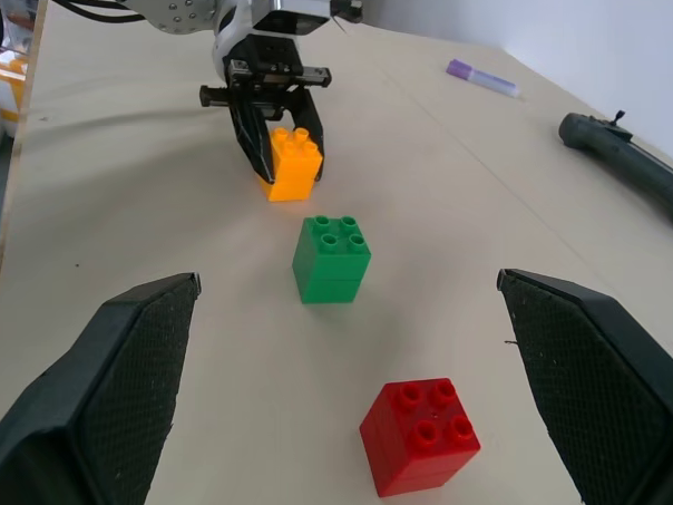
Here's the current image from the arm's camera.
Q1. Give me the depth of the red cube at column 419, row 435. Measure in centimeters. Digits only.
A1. 16.1

